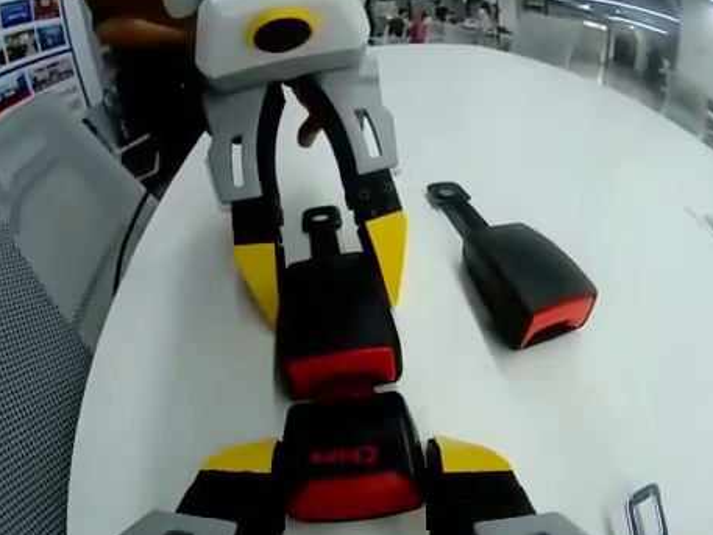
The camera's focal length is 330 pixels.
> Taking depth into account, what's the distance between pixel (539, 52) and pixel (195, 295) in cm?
170.0cm
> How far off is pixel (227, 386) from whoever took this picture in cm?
14.9cm
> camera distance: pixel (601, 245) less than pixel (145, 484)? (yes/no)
no
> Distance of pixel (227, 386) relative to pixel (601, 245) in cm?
27.0cm
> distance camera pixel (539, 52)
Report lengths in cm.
113.0cm
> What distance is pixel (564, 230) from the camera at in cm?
21.8cm
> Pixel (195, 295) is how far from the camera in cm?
20.0cm
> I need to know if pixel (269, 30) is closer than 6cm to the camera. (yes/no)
no
